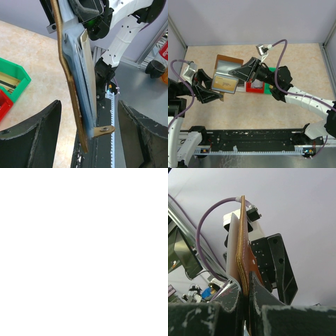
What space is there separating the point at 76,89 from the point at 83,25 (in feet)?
0.701

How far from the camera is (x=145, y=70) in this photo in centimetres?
90.4

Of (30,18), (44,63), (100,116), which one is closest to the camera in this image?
(100,116)

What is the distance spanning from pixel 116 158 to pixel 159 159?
50.8 centimetres

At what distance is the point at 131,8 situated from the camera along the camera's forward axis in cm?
38.3

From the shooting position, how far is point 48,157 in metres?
0.110

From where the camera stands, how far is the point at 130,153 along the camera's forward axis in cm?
10.3

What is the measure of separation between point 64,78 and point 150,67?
514 millimetres

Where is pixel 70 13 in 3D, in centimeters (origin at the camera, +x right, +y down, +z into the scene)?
(-1.1, -5.8, 12.4)

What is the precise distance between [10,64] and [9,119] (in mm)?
194

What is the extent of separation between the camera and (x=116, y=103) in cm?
68.3

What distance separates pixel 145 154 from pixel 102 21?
277 mm

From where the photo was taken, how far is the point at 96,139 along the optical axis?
1.760 ft

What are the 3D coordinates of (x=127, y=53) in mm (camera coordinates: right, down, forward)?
(272, -189, 932)

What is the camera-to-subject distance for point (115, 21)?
1.179 feet

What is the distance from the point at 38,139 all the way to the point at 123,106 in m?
0.071

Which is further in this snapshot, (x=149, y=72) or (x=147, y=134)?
(x=149, y=72)

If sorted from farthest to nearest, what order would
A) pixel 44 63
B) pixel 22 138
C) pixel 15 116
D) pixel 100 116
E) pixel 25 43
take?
pixel 25 43 > pixel 44 63 > pixel 100 116 > pixel 15 116 > pixel 22 138

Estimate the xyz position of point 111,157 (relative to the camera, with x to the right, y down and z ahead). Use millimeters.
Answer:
(93, 251, 508)

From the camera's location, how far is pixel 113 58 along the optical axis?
0.573m

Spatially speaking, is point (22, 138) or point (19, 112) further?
point (19, 112)

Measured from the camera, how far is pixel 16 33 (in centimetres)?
78.7
